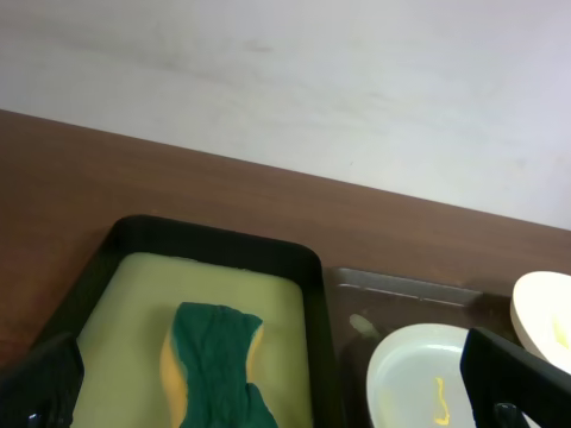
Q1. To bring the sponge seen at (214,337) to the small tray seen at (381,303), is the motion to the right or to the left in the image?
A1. right

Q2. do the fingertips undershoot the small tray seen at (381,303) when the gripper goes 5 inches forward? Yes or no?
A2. yes

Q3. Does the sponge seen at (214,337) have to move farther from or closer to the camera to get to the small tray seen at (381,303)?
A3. farther

